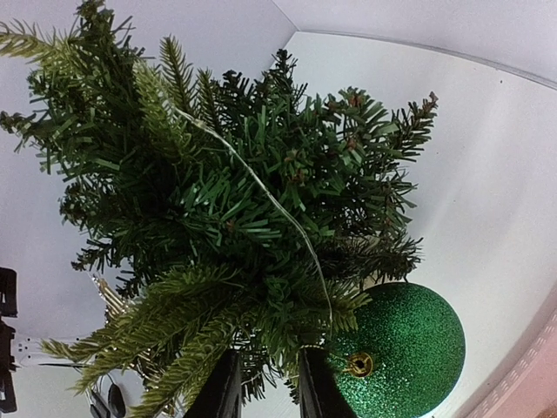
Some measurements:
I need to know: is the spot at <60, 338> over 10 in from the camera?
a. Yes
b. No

a.

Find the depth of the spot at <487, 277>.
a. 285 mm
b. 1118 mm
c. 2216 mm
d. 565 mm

a.

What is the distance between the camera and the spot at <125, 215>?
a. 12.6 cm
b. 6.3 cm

a.

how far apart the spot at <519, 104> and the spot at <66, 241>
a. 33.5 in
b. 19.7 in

a.

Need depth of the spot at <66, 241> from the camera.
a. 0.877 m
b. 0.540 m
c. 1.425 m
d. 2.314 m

b.

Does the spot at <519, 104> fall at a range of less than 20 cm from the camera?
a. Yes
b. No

b.

